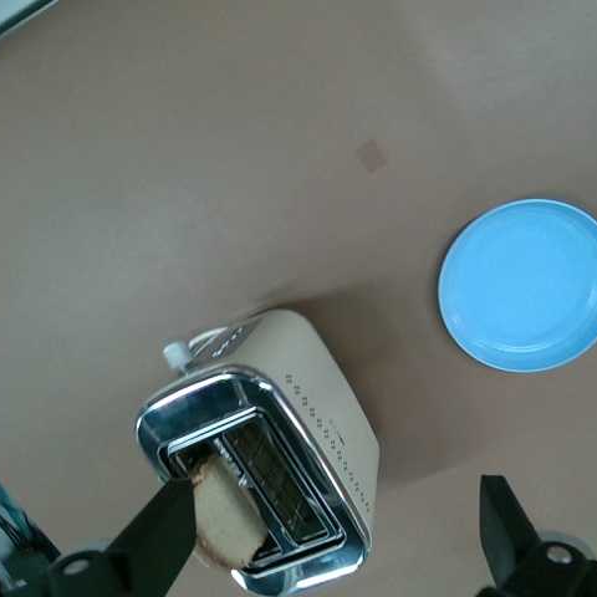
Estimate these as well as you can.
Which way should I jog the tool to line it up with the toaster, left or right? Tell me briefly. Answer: Left for the toaster.
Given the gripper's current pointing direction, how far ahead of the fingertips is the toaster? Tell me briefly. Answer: Approximately 24.6 centimeters.
